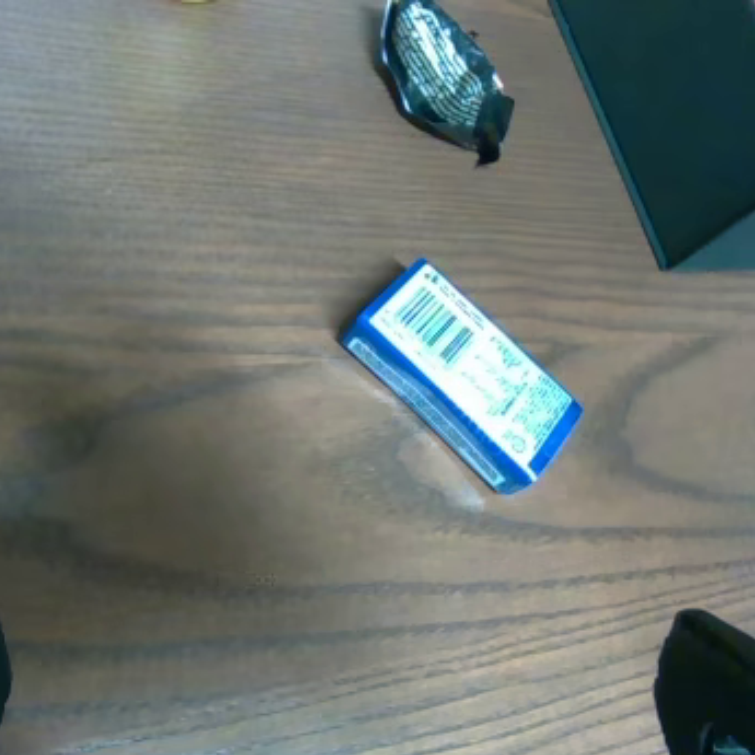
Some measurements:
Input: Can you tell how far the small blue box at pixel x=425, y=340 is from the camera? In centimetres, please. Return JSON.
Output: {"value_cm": 22.7}
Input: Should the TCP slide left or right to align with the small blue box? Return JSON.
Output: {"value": "right"}
